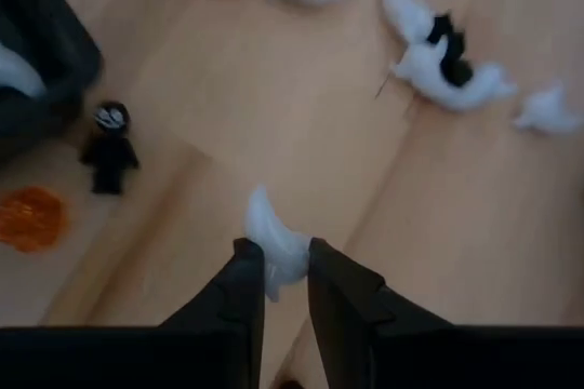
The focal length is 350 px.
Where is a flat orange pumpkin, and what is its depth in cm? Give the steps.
Location: (28, 217)
Edges: (20, 189), (42, 250)
Size in the image = √((42 - 20)² + (250 - 189)²) = 65 px
Actual size ≈ 2.4 cm
Depth = focal length · actual size / size in the image = 350 · 2.4 / 65 = 12.9 cm
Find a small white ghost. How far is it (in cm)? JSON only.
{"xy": [274, 247], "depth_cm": 10.3}
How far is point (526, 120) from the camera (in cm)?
18.0
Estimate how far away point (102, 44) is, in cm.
14.1
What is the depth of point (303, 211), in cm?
15.4
